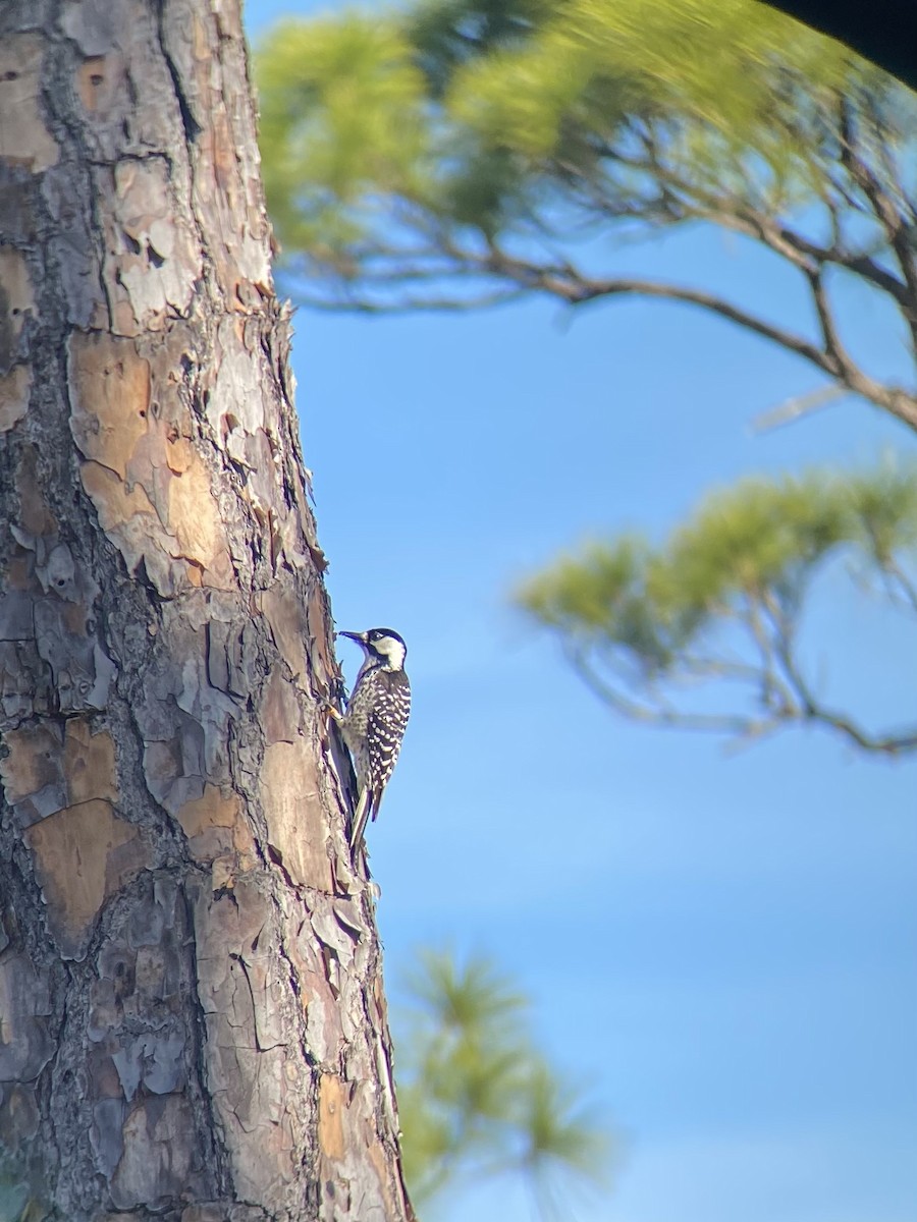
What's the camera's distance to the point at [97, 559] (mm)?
1226 millimeters

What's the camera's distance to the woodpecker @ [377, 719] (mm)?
1728 millimeters

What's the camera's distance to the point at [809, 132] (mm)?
1955 millimeters

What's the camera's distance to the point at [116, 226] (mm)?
1259 millimeters

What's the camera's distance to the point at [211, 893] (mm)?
1200 millimeters

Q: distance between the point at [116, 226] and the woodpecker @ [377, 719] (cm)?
59 centimeters

